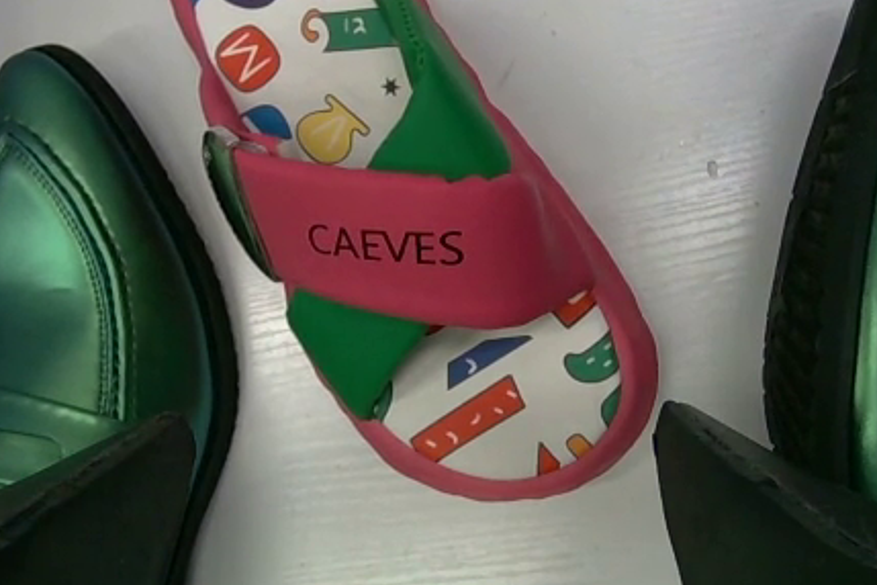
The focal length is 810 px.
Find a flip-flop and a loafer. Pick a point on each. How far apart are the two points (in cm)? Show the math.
Flip-flop: at (460, 307), depth: about 22.2 cm
Loafer: at (84, 328), depth: about 28.3 cm
Gap in the image plane: about 13.2 cm
Depth gap = 28.3 - 22.2 = 6.1 cm
Distance = sqrt(gap in the image plane^2 + depth gap^2) = sqrt(13.2^2 + 6.1^2) = 14.5 cm
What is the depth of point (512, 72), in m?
0.300
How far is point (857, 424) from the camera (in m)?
0.188
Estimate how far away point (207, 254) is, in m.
0.323
